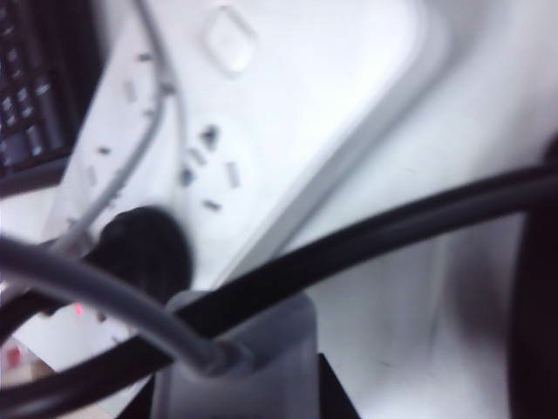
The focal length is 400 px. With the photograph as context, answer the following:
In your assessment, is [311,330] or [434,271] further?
[434,271]

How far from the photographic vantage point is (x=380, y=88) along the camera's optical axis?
0.299ft

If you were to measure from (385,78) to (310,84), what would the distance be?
0.019 m

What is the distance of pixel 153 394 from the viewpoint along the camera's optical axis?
8.0 cm

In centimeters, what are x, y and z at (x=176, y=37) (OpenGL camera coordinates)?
(-3.4, 5.4, -12.5)

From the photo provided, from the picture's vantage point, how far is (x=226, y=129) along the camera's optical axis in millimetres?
119

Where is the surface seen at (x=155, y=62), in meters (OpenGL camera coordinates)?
(-0.043, 0.048, -0.132)

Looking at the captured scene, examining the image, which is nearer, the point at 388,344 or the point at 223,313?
the point at 223,313

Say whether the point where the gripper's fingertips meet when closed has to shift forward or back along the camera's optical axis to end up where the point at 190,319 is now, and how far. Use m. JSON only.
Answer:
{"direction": "back", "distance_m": 0.028}

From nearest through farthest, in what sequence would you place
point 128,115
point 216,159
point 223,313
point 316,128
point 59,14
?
1. point 223,313
2. point 316,128
3. point 216,159
4. point 128,115
5. point 59,14

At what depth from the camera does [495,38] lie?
0.099 metres

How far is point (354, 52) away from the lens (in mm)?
92

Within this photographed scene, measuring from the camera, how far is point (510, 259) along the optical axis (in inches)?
4.04

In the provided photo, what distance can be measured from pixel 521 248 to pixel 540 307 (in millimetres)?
13

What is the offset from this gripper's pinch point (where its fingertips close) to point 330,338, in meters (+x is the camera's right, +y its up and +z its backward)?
(0.025, -0.008, -0.043)

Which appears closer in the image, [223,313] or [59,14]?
[223,313]

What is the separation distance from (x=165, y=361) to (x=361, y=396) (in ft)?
0.286

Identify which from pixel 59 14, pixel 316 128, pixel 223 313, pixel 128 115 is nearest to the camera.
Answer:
pixel 223 313

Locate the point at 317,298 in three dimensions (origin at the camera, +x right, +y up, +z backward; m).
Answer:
(0.012, -0.032, -0.140)

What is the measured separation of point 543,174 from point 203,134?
0.091 m

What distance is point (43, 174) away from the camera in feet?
0.709

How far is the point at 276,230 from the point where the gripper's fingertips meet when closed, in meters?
0.042

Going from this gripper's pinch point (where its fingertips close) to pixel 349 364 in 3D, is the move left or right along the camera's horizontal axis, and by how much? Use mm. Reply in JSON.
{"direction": "right", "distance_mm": 31}

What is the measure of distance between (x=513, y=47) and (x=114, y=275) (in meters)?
0.129

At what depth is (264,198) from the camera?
11.4cm

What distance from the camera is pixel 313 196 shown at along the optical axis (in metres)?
0.121

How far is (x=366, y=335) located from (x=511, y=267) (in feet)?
0.162
